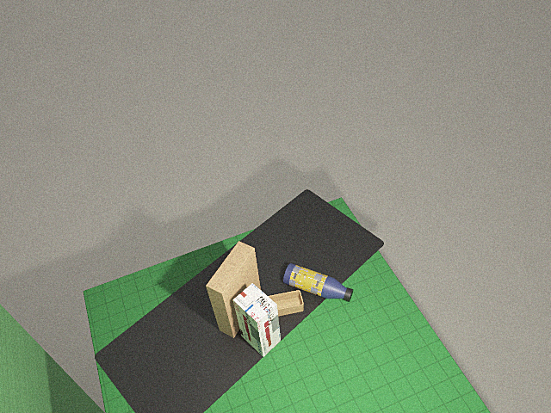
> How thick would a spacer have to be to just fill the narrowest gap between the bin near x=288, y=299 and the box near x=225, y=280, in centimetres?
2.1
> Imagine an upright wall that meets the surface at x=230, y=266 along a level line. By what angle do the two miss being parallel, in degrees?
90
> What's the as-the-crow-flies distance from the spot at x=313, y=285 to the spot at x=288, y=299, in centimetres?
7.2
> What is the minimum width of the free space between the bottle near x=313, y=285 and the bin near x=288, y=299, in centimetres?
1.0
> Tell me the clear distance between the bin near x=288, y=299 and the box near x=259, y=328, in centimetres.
2.3
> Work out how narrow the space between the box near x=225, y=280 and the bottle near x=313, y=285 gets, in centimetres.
5.6
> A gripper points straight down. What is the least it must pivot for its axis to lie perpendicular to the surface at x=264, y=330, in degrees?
90
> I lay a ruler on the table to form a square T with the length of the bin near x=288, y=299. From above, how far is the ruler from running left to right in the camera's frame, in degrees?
83
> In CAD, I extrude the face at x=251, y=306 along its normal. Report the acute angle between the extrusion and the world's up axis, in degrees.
0
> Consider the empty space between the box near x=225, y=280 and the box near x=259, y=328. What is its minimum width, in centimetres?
1.2
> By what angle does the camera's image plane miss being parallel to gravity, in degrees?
50
